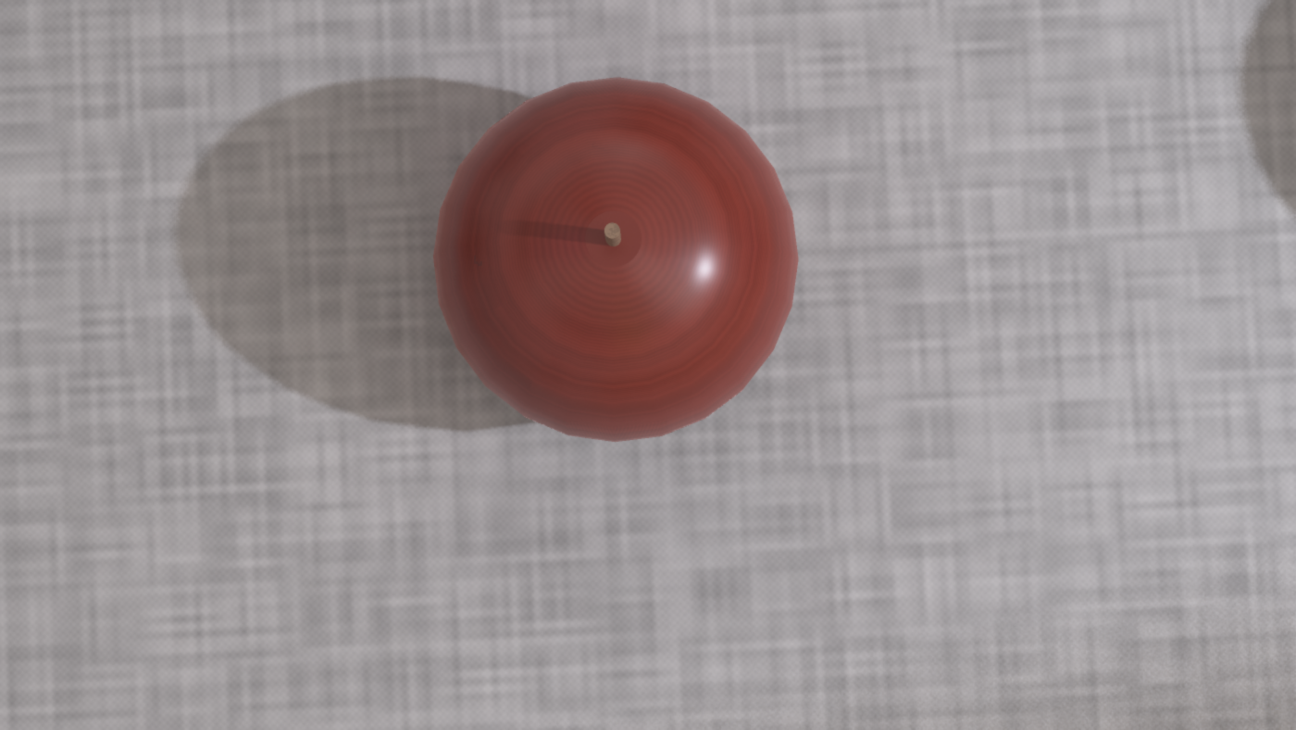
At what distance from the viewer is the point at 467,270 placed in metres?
0.361

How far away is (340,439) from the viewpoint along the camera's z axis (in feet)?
1.341

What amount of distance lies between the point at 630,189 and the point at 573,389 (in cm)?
3.5

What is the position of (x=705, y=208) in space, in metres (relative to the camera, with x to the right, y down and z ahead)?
(0.010, -0.026, 0.355)

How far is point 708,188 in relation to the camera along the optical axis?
35.7 cm

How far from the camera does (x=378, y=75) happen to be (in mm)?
414

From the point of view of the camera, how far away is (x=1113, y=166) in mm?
412

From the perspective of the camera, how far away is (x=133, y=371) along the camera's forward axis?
410mm

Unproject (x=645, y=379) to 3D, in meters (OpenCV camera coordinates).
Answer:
(0.000, 0.002, 0.358)

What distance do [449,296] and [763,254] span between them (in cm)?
5.4

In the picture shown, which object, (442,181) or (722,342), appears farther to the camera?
(442,181)

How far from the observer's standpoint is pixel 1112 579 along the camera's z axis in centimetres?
40.7

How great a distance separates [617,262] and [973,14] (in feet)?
0.345

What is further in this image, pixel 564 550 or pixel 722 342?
pixel 564 550

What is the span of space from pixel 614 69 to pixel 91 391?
0.384ft

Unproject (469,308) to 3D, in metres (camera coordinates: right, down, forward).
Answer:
(-0.030, -0.010, 0.363)

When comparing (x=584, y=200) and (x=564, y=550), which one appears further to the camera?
(x=564, y=550)

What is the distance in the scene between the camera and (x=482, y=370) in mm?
370

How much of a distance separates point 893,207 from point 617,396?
0.081 meters

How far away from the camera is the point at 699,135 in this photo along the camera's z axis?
0.362 meters

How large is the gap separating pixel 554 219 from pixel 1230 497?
14.6 centimetres
